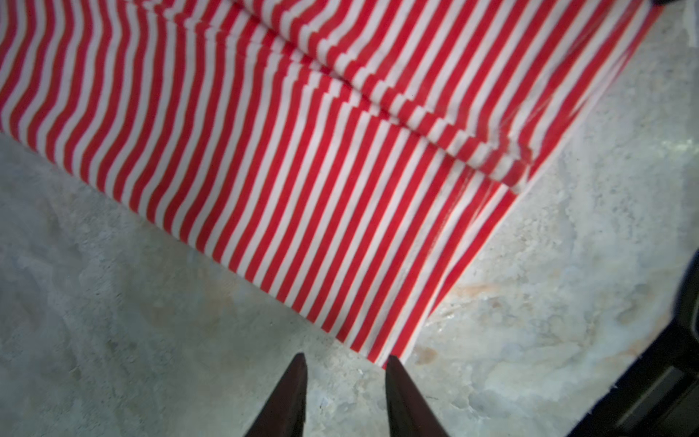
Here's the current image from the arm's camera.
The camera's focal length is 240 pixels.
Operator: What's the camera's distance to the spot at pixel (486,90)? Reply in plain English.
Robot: The spot at pixel (486,90) appears at a camera distance of 0.107 meters.
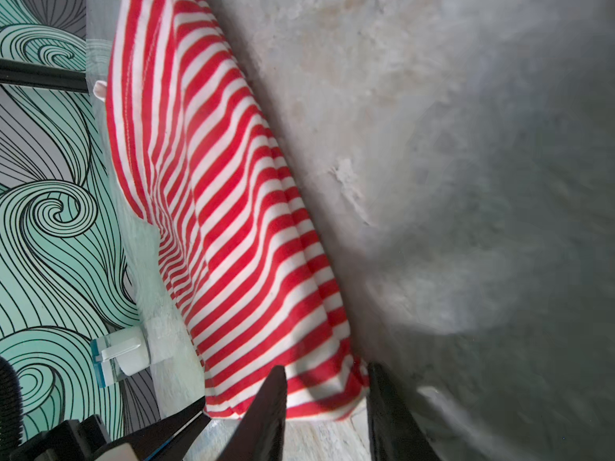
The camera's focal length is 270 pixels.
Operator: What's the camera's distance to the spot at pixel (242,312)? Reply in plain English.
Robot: The spot at pixel (242,312) appears at a camera distance of 0.131 meters.
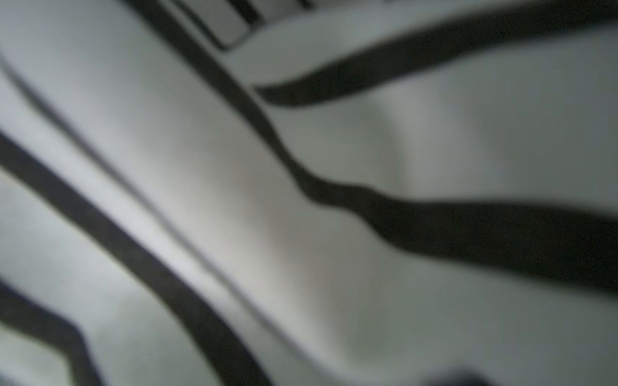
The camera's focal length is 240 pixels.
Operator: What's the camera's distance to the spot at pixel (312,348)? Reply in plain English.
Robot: The spot at pixel (312,348) appears at a camera distance of 0.076 meters.
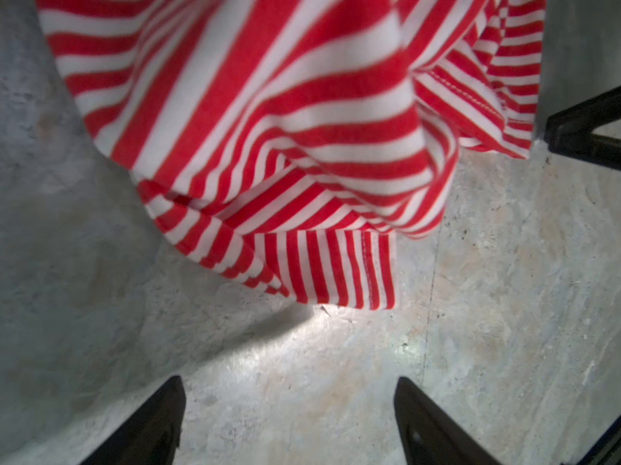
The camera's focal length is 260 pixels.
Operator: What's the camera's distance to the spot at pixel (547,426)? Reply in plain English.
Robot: The spot at pixel (547,426) appears at a camera distance of 0.230 meters.
